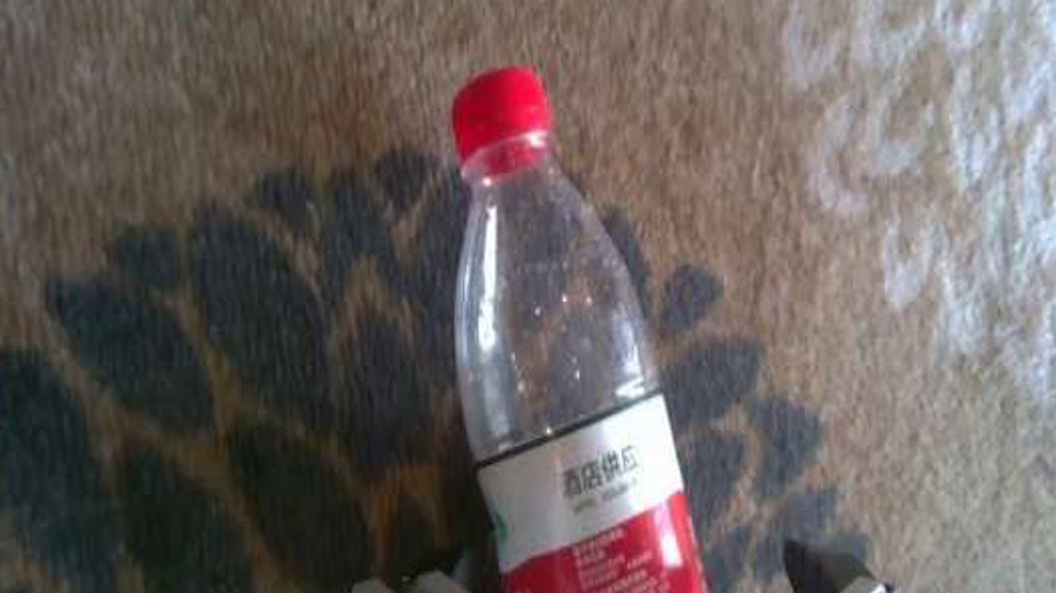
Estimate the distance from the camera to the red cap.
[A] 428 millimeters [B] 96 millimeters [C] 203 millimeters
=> [C] 203 millimeters
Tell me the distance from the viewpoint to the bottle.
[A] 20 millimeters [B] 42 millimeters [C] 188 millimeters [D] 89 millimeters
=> [C] 188 millimeters
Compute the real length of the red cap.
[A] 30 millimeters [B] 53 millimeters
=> [A] 30 millimeters
